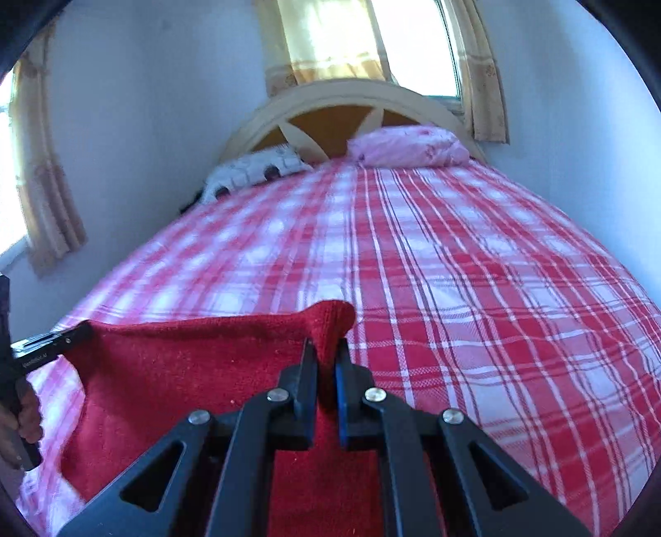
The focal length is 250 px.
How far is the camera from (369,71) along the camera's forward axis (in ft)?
3.329

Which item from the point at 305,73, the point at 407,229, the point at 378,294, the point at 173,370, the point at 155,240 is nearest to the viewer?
the point at 173,370

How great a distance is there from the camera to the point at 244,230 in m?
0.574

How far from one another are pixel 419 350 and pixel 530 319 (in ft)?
0.504

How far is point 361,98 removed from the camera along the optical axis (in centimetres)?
109.0

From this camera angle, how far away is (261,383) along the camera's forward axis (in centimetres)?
12.1

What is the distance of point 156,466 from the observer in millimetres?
38

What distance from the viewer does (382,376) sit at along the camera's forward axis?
209 millimetres

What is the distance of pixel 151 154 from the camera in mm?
1310

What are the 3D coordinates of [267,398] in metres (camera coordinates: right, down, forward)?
(-0.016, 0.032, 0.065)

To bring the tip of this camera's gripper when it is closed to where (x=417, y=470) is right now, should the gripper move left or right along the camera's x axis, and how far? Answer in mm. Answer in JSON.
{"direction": "right", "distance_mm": 19}

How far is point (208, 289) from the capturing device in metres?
0.379

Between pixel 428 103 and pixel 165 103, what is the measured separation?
1.738 meters

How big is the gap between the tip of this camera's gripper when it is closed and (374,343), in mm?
127

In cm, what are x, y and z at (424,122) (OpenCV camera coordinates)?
(55.4, -88.4, 109.0)

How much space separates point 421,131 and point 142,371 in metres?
1.285

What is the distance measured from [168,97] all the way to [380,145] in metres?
1.542

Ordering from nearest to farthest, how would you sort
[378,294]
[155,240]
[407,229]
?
1. [378,294]
2. [407,229]
3. [155,240]

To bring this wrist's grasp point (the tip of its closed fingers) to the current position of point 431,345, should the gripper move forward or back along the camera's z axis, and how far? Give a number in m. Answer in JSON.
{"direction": "forward", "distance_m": 0.099}

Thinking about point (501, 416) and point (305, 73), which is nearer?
point (501, 416)

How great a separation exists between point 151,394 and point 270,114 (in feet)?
5.061

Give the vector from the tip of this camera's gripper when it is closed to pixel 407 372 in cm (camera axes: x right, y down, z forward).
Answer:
(7.4, 4.2, 7.9)

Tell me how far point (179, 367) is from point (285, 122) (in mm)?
1487

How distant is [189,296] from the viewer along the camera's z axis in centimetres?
36.9

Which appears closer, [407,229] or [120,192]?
[407,229]

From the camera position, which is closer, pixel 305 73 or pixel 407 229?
pixel 407 229

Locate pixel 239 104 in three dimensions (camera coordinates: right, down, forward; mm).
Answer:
(-516, -1118, 1214)
